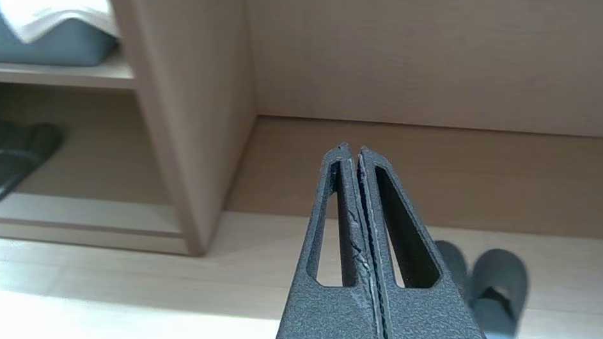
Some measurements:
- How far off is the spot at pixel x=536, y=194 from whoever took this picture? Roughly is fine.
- Looks like 99 centimeters.
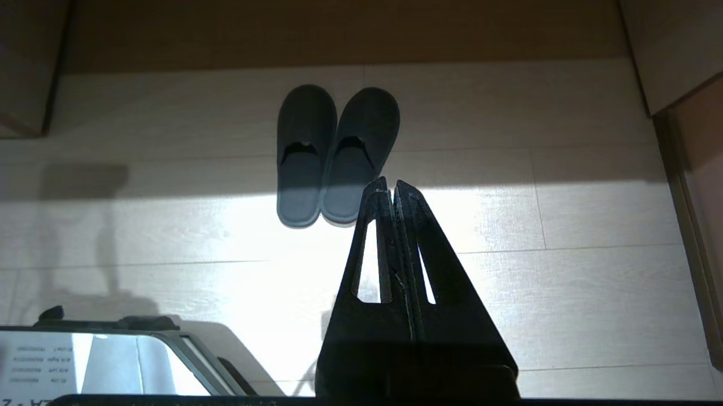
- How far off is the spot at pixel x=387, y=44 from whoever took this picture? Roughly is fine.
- Looks like 75 centimeters.
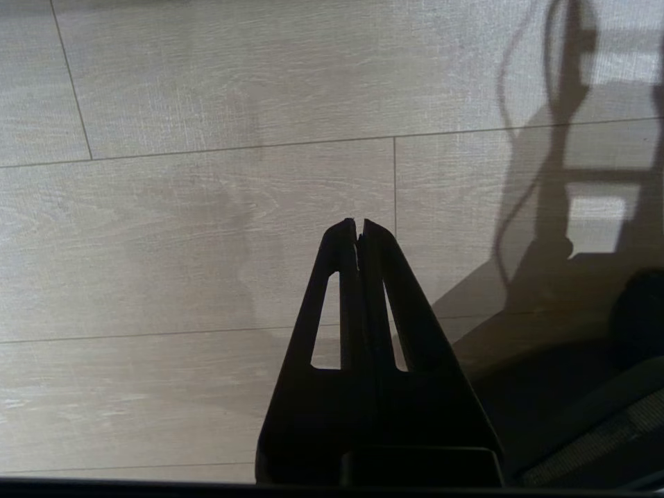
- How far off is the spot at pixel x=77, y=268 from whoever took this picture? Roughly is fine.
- Looks like 46 centimeters.
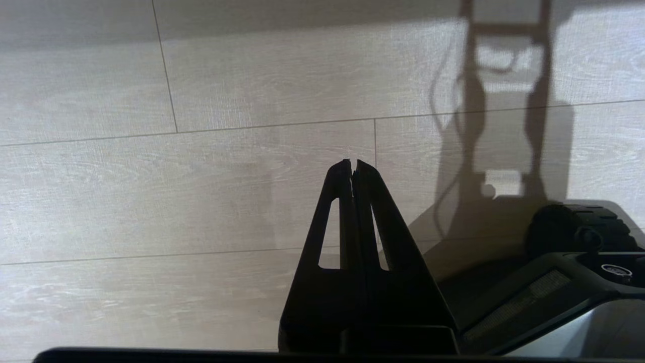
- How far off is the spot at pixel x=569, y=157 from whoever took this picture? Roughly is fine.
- Looks like 48 centimeters.
